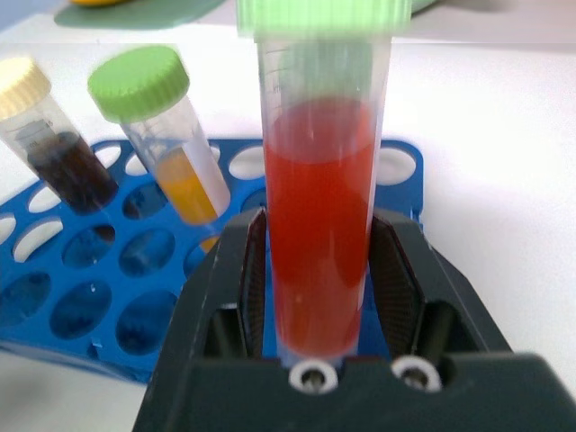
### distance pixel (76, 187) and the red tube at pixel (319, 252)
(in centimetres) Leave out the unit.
14.4

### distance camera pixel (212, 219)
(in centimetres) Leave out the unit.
16.9

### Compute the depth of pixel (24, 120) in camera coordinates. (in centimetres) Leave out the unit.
14.8

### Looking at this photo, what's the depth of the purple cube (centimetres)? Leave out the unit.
purple cube not found

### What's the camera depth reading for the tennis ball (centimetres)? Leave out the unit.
not in the image

